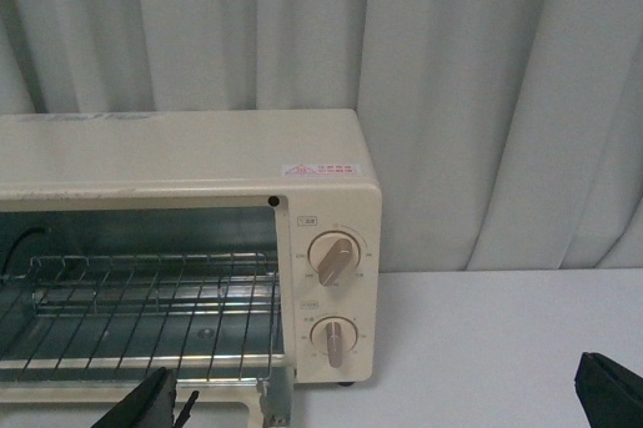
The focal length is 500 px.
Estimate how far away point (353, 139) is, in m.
0.410
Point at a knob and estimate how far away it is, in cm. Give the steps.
Position in the image: (335, 258)
Edge pixels: (315, 268), (352, 240)
Apparent size = √((352 - 315)² + (268 - 240)²) = 46 px
True size ≈ 3.4 cm
Depth = focal length × true size / apparent size = 500 × 3.4 / 46 = 37.0 cm
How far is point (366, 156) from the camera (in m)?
0.376
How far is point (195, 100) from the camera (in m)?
0.487
